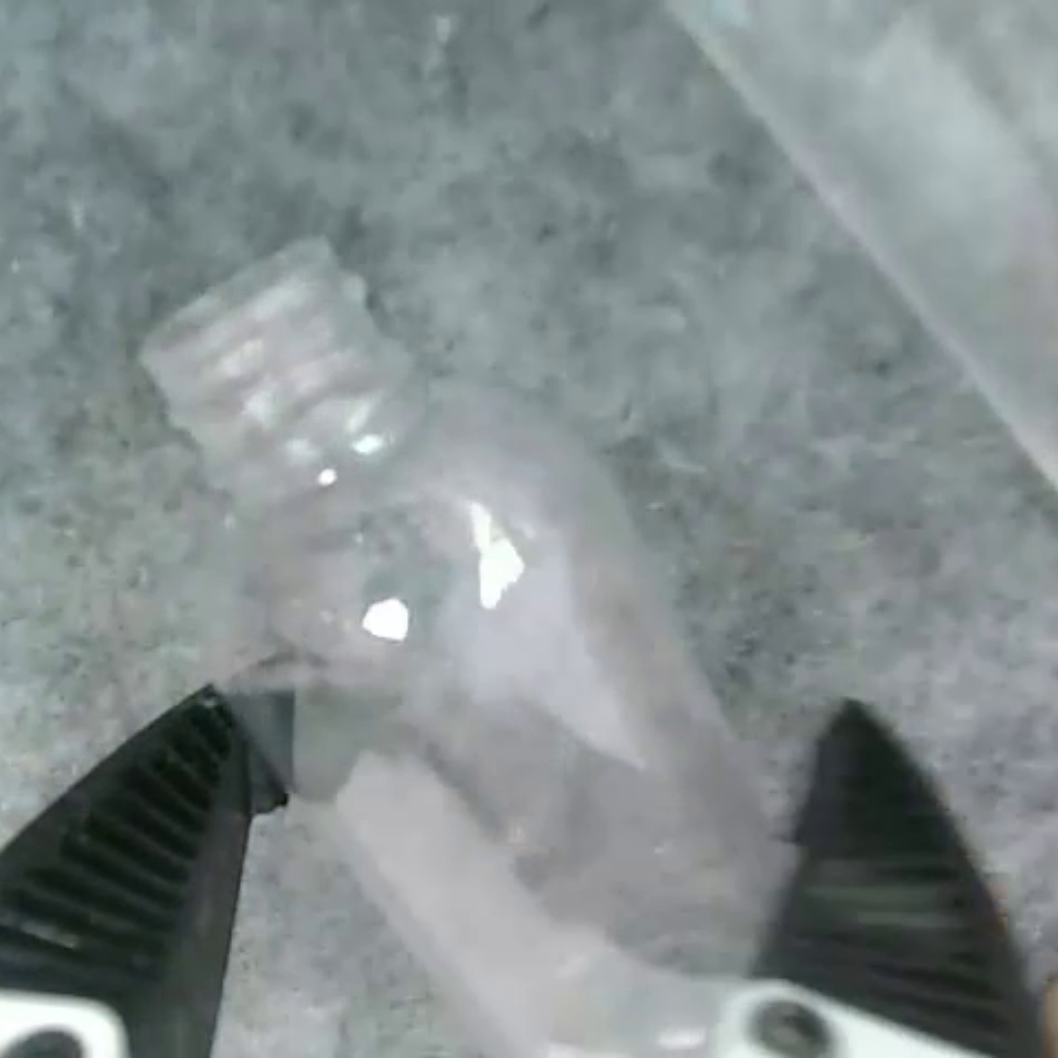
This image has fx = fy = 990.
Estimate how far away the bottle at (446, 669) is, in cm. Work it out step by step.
Actual span ~ 4.9 cm
Opposite edges: (293, 743), (649, 573)
Span in the image = sqrt((649 - 293)**2 + (743 - 573)**2) = 395 px
Depth = focal length * actual span / span in the image = 990 * 4.9 / 395 = 12.3 cm
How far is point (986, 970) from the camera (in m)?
0.08
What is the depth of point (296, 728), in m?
0.12
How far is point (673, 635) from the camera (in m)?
0.12
